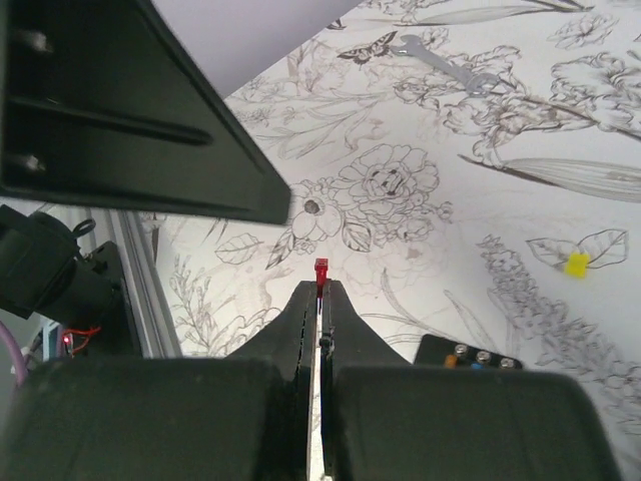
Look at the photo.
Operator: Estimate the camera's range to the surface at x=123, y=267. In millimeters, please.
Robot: 482 millimeters.
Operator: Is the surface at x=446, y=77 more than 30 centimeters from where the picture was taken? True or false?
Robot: True.
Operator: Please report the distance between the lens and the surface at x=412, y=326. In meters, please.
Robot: 0.308 meters.
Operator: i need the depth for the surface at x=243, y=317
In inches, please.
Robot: 14.7 inches.
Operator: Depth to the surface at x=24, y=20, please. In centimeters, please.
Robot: 9.3 centimeters.
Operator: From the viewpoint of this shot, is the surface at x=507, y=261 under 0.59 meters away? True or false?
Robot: True.
